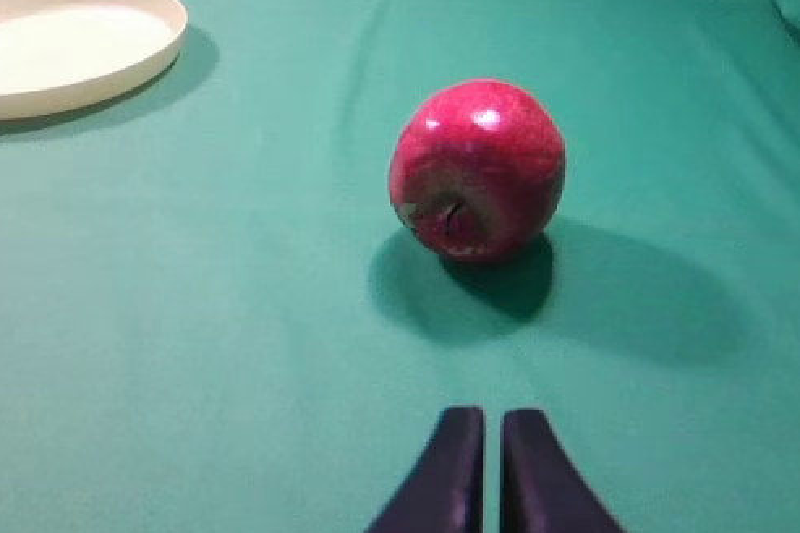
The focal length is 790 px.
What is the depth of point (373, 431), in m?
0.290
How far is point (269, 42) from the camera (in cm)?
57.2
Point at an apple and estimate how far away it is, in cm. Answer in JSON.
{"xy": [478, 166], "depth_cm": 31.8}
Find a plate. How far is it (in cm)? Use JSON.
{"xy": [68, 44], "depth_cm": 54.0}
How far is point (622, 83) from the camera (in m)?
0.530
